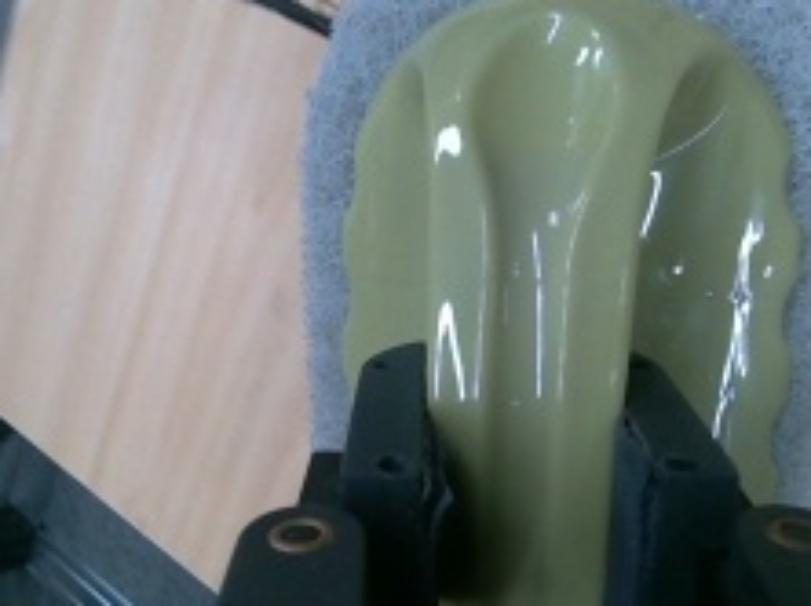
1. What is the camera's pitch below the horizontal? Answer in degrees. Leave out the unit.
59
